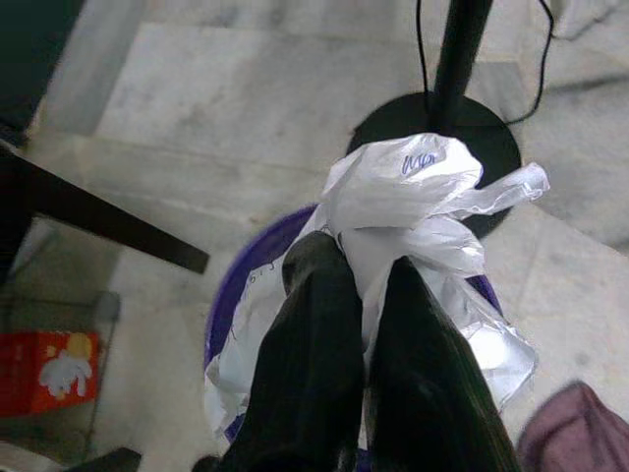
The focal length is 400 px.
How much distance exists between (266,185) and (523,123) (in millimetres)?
448

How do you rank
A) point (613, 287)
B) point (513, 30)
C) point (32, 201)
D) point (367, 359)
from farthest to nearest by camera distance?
point (513, 30) > point (613, 287) > point (32, 201) > point (367, 359)

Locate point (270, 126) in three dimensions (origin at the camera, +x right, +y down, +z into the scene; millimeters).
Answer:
(-82, -200, 759)

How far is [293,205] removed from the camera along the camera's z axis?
2.320ft

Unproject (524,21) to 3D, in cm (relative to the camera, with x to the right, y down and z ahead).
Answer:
(37.1, -37.4, 71.0)

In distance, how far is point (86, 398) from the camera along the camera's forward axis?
659mm

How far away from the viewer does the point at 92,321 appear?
0.73 meters

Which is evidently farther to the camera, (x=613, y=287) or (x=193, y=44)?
(x=193, y=44)

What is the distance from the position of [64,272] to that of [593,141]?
0.97 metres

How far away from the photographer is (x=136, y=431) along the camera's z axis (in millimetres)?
661

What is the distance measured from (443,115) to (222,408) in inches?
19.06

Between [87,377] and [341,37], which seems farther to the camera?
[341,37]

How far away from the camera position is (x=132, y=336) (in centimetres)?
70.8

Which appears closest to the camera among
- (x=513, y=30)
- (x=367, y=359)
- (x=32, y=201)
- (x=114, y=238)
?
(x=367, y=359)

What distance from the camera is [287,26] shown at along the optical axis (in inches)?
31.95

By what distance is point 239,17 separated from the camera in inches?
32.82

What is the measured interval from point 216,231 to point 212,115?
0.24 metres

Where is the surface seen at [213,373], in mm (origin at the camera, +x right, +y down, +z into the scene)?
(-30, 41, 118)

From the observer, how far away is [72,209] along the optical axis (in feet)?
1.31

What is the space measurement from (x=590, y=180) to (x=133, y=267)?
31.13 inches

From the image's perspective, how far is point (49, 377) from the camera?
1.928 feet

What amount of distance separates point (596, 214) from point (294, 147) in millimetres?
502

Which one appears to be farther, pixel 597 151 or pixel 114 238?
pixel 597 151
